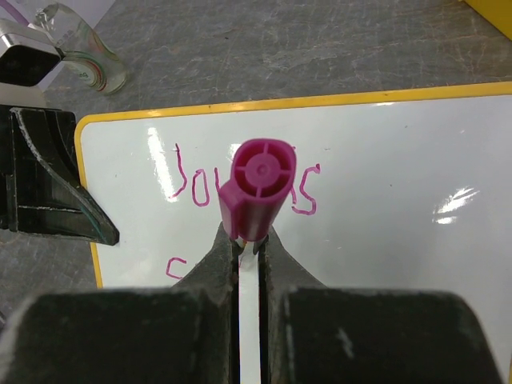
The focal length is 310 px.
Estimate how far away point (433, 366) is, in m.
0.032
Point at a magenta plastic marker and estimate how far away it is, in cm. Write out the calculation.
Pixel: (254, 192)
Edge pixels: (230, 178), (283, 201)
Size in the image = √((283 - 230)² + (201 - 178)²) = 58 px
Real size ≈ 1.2 cm
Depth = focal length · real size / size in the image = 310 · 1.2 / 58 = 6.4 cm
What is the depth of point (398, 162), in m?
0.164
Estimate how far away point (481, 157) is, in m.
0.150
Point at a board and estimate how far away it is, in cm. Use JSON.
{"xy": [398, 202], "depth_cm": 16.8}
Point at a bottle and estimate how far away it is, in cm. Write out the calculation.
Pixel: (88, 56)
Edge pixels: (63, 62), (95, 33)
Size in the image = √((95 - 63)² + (62 - 33)²) = 43 px
Real size ≈ 6.2 cm
Depth = focal length · real size / size in the image = 310 · 6.2 / 43 = 44.7 cm
